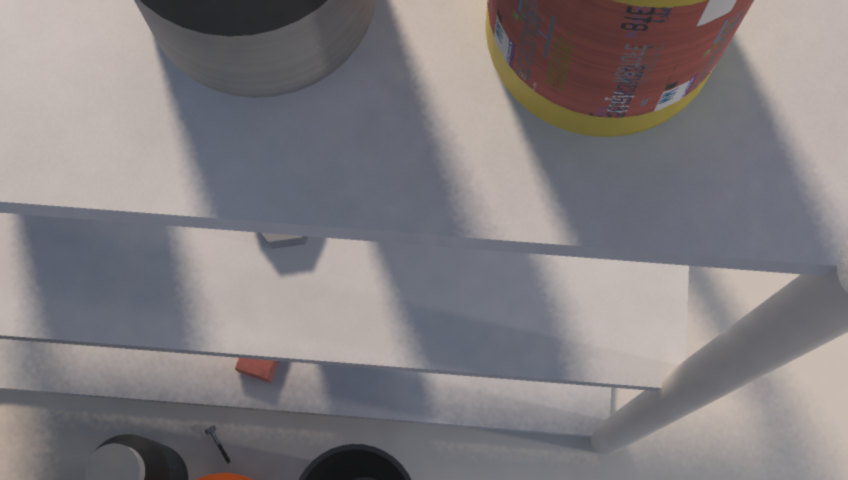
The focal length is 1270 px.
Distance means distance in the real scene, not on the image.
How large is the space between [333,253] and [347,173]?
0.821 ft

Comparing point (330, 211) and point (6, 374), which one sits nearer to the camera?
point (330, 211)

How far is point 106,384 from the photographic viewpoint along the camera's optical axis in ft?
2.618

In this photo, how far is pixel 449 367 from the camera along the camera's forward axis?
0.551m

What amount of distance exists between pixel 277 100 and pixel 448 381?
0.495m

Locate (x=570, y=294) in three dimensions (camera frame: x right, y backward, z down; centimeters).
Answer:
(6.4, -55.8, 2.4)

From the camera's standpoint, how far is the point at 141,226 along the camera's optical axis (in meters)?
0.567

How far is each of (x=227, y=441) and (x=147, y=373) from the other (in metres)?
0.066

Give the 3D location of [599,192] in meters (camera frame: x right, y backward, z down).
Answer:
(0.043, -0.314, -0.012)

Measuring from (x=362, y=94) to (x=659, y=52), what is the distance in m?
0.086

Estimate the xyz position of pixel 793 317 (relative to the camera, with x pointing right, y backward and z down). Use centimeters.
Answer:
(10.1, -34.9, 2.1)

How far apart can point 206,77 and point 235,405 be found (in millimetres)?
507

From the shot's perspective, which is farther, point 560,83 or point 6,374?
point 6,374

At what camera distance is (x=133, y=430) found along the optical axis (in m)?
0.803

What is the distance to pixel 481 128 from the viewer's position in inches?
12.51

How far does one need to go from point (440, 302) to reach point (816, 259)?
0.265 m

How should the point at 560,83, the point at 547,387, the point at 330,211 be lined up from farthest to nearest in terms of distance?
the point at 547,387
the point at 330,211
the point at 560,83

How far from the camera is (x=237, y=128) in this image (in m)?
0.318

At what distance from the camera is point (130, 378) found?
0.799 metres

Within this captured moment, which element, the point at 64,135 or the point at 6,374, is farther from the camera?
the point at 6,374

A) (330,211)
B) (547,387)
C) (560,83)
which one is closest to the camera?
(560,83)

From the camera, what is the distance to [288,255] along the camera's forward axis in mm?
563

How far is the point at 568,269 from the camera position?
1.840 ft
